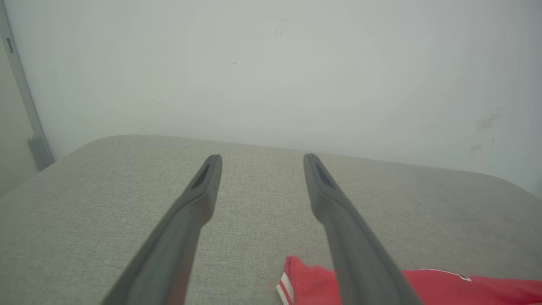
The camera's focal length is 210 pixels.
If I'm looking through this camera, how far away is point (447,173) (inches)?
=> Somewhere near 19.4 in.
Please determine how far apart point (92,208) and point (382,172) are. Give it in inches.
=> Approximately 20.0 in.
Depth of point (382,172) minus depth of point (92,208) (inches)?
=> Point (382,172) sits 7.1 in further back.
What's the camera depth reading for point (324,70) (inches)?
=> Somewhere near 22.9 in.
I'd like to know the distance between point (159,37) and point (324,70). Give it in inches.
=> The distance is about 17.7 in.
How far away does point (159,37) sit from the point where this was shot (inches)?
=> The depth is 21.2 in.
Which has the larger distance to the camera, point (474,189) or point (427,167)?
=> Point (427,167) is the farther one.
